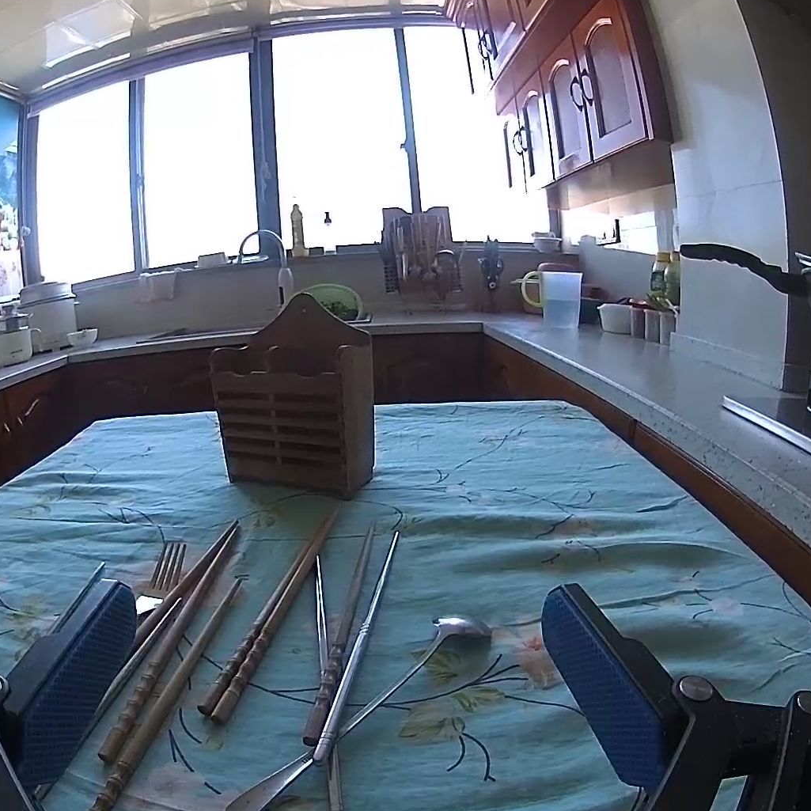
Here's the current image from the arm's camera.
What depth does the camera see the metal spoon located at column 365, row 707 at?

Approx. 209 mm.

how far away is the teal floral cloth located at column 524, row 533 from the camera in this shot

Approx. 355 mm.

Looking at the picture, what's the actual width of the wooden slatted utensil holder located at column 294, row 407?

Approx. 159 mm.

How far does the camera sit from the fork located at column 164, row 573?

Approx. 340 mm.

